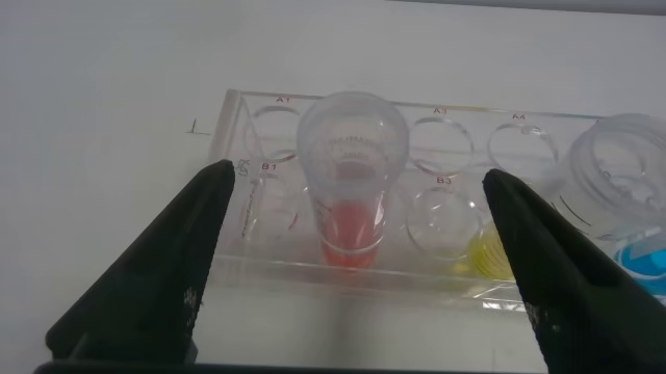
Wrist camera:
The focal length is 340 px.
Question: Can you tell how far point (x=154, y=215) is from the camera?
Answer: 21.4 cm.

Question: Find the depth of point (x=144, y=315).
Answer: 6.5 cm.

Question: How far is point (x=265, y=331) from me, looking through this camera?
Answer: 18.3 cm.

